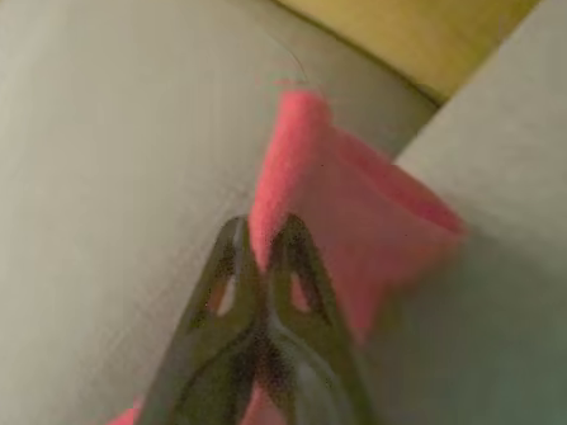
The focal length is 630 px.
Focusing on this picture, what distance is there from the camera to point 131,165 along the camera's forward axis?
1.581 feet

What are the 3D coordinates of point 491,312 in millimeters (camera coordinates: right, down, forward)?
(59, 29, 183)

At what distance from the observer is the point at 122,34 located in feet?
2.240

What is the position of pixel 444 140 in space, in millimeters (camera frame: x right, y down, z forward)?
(64, -29, 250)

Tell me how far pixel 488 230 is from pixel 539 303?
3.4cm

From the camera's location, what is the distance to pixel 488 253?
19.5 centimetres

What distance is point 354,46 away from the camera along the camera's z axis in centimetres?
45.5

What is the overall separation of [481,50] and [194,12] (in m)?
0.315

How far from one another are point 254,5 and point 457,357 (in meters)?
0.421

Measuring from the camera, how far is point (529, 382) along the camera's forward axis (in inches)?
6.43

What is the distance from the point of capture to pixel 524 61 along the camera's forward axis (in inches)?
9.33

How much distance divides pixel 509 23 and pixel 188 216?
0.230m

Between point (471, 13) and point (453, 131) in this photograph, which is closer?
point (453, 131)

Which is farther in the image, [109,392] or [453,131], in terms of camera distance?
[109,392]

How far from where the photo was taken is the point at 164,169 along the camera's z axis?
45.2cm

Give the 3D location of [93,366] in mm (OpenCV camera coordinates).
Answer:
(-133, 107, 434)

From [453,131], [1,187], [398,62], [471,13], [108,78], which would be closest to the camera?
[453,131]

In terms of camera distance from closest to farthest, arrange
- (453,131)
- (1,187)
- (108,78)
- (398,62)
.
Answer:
1. (453,131)
2. (398,62)
3. (108,78)
4. (1,187)

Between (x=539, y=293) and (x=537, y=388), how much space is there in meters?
0.027

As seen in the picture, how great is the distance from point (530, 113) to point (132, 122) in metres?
0.371

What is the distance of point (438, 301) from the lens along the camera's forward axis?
0.199 m

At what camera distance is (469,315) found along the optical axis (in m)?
0.188

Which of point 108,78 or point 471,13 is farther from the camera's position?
point 108,78
